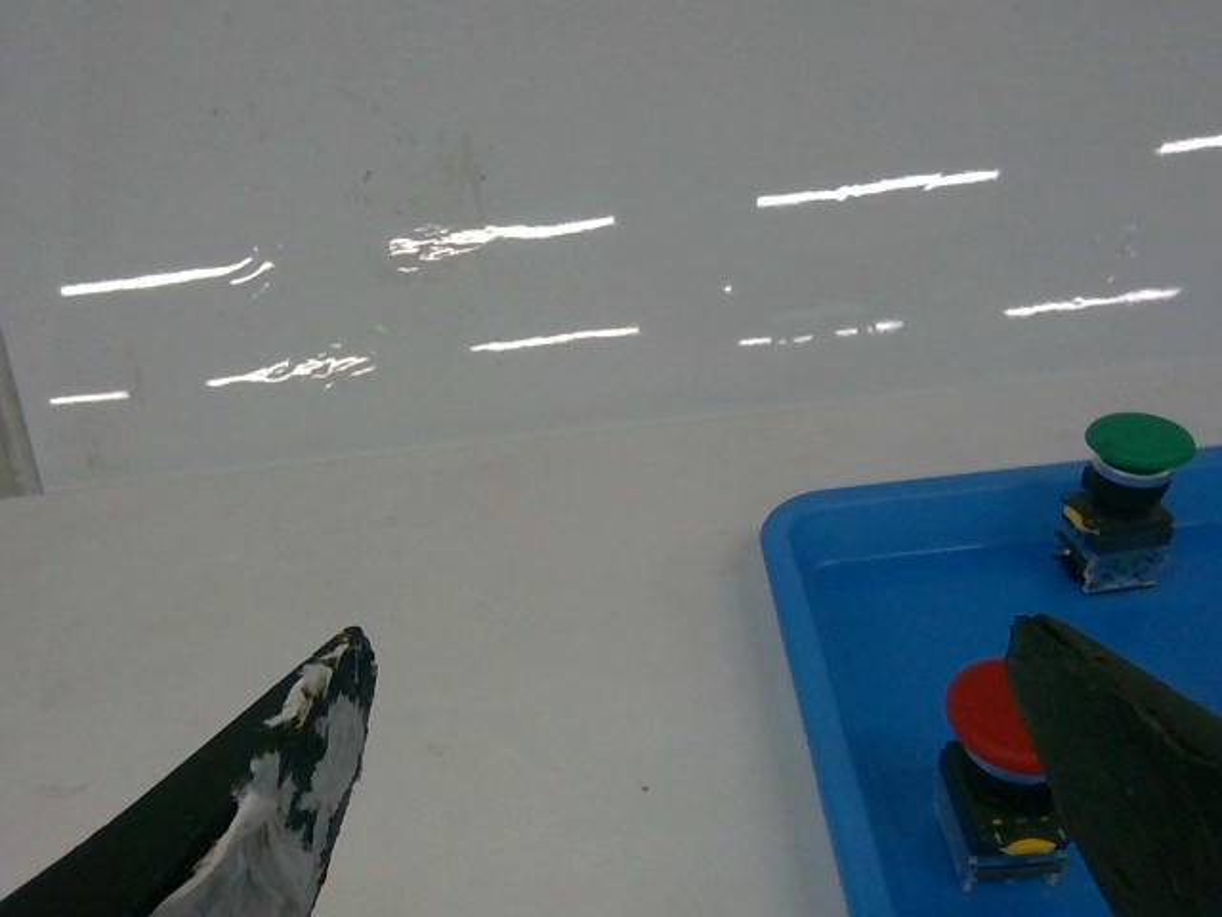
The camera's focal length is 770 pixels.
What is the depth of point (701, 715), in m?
0.323
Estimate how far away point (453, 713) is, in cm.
34.1
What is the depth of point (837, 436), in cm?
48.4
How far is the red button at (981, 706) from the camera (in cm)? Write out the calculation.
Actual size ≈ 3.3 cm
Endpoints: (968, 665), (1005, 777)
Size in pixels = √((1005 - 968)² + (777 - 665)²) = 118 px
Distance from the camera = focal length × actual size / size in pixels = 770 × 3.3 / 118 = 21.5 cm
